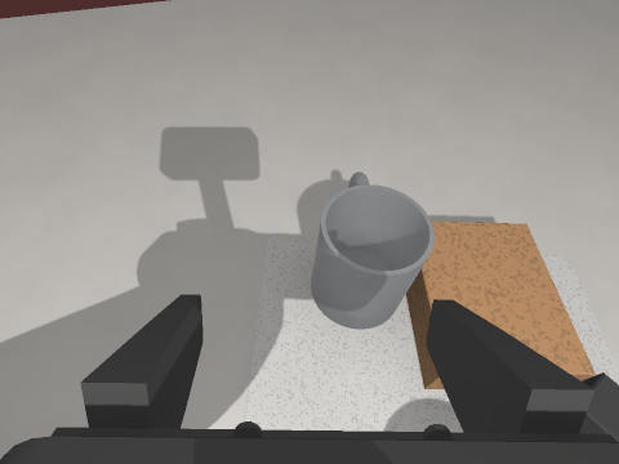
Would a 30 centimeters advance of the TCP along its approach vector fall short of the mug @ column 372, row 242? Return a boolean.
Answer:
False
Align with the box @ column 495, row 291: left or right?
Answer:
right
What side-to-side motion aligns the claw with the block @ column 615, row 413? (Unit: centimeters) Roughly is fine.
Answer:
right 19
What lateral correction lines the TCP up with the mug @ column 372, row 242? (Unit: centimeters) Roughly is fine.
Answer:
right 6
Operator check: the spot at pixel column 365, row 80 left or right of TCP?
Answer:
right
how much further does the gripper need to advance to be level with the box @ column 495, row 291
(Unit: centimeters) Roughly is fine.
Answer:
13
